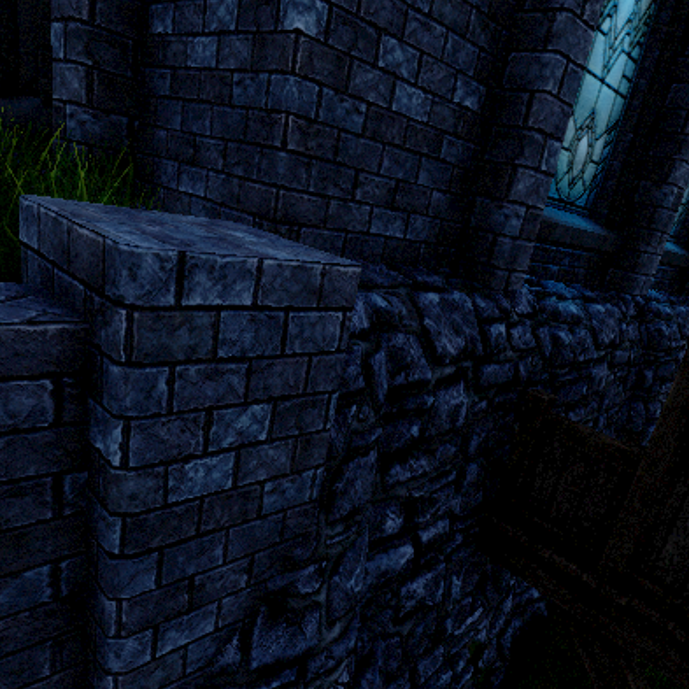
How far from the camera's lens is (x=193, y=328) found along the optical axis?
76.9 inches

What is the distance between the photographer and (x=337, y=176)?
3573mm

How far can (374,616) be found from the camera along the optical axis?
3630 mm

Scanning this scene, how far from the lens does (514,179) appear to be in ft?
13.7

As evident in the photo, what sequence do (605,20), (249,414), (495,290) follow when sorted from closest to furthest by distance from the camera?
(249,414) < (495,290) < (605,20)

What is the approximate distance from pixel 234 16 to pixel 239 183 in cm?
90

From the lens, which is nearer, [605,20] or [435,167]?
[435,167]

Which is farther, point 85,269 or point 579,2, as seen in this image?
point 579,2

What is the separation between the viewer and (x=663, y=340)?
712cm

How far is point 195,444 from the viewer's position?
2093 mm

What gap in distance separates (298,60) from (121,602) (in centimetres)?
275

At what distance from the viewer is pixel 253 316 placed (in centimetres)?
210

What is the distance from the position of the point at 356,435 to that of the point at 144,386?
49.4 inches

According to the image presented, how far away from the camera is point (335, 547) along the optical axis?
9.26 feet

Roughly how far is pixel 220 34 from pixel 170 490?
2.82 m

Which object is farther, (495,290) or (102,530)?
(495,290)

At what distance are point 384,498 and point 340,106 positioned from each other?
7.81 ft

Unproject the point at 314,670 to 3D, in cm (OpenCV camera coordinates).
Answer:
(-16, 170, 276)

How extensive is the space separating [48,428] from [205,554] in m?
0.78

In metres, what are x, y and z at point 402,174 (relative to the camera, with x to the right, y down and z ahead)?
(0.40, -1.12, 3.93)

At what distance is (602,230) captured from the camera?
5.90m

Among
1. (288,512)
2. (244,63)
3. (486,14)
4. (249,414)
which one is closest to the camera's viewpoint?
(249,414)

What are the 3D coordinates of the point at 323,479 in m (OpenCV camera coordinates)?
(-0.10, 0.67, 2.72)
